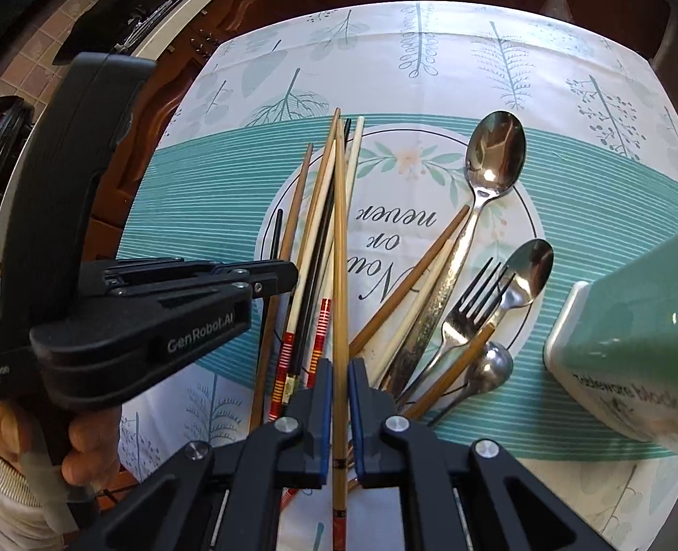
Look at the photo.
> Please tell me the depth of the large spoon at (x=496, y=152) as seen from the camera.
16.5 cm.
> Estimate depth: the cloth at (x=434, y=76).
21.7 cm.
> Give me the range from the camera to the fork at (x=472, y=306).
16.2 cm.
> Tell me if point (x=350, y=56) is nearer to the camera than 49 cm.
Yes.
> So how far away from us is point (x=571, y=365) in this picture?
10.7 cm.
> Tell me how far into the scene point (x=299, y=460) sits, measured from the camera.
6.8 cm.
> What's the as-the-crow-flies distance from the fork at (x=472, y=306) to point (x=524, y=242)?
5.9 cm.
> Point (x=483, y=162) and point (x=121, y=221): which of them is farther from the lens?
Point (x=121, y=221).
